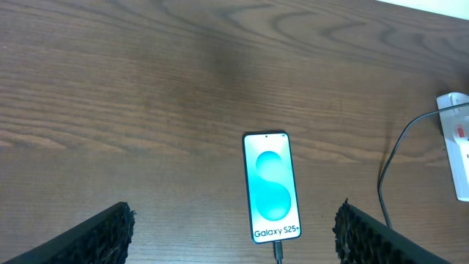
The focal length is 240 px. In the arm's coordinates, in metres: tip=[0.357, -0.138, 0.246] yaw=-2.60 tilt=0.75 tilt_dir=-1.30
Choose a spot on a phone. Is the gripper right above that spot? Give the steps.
Phone: at (272, 200)
Spot straight below the gripper: (190, 201)
Error right in the image ≈ 0.118 m
Error up in the image ≈ 0.002 m
Image right, in the arm's axes = (cos(yaw), sin(yaw)) = (cos(-2.60), sin(-2.60)) = (-0.857, -0.516)
Image up, in the arm's axes = (-sin(yaw), cos(yaw)) = (0.516, -0.857)
Move = error right × image right + error up × image up = 0.118 × (-0.857, -0.516) + 0.002 × (0.516, -0.857) = (-0.100, -0.063) m
Goal = tip + move = (0.357, -0.138) + (-0.100, -0.063) = (0.257, -0.201) m
Distance to move = √((-0.100)² + (-0.063)²) = 0.118 m
Lined up (within 0.02 m)? 0.118 ≥ 0.02, so no
